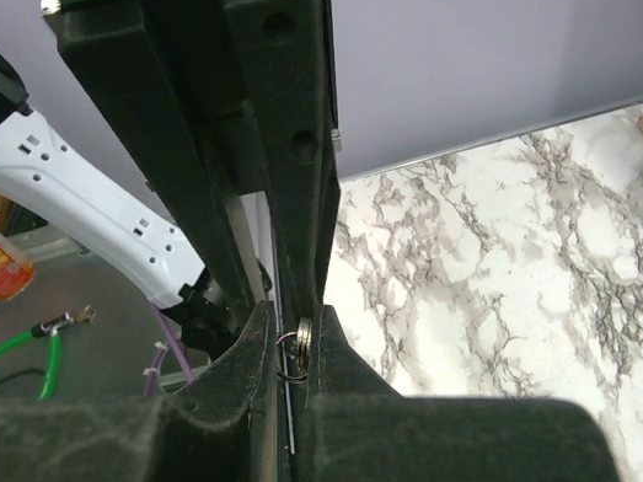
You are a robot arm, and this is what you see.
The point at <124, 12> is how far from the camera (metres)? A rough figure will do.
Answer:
0.11 metres
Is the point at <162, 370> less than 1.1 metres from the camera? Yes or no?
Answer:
yes
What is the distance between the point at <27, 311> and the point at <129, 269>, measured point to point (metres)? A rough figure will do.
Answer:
0.38 metres
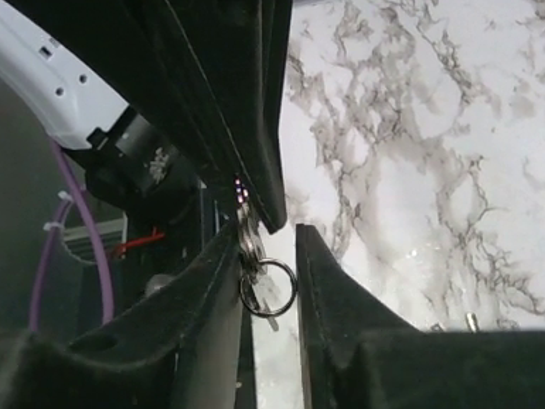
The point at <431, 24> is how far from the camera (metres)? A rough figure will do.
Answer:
0.58 metres
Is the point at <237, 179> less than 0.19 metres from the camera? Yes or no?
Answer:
yes
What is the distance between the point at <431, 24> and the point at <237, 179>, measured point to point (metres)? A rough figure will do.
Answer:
0.51 metres
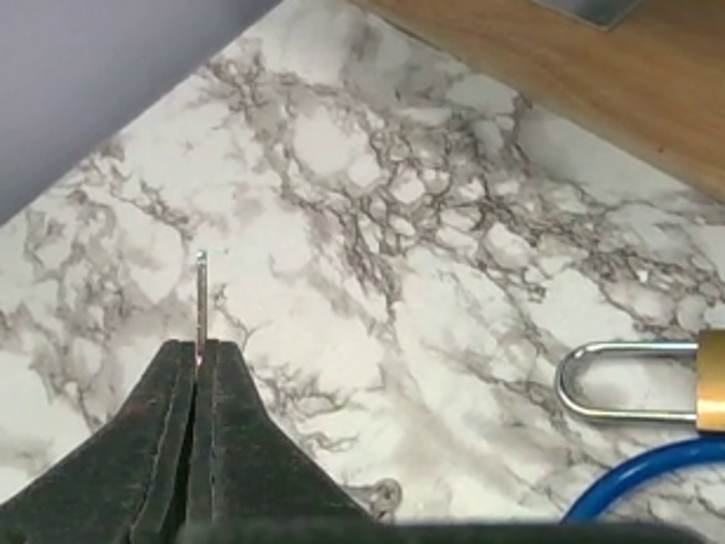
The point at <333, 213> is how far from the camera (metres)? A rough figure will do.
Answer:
0.66 metres
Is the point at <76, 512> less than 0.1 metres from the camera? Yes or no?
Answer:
yes
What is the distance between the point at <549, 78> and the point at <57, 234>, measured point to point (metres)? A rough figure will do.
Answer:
0.41 metres
